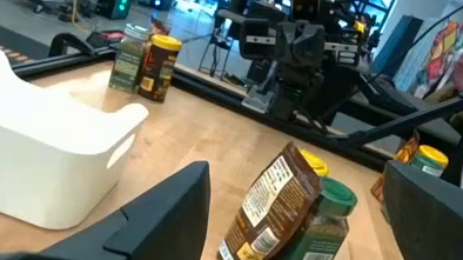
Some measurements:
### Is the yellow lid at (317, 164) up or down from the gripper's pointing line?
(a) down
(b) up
a

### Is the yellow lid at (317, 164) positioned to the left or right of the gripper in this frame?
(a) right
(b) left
a

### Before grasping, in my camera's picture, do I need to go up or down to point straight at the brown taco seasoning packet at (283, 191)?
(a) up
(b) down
b

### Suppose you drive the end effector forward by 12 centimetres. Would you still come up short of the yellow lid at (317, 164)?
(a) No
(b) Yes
b

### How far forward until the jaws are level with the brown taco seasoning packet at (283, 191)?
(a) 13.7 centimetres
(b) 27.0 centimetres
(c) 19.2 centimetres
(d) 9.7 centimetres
c

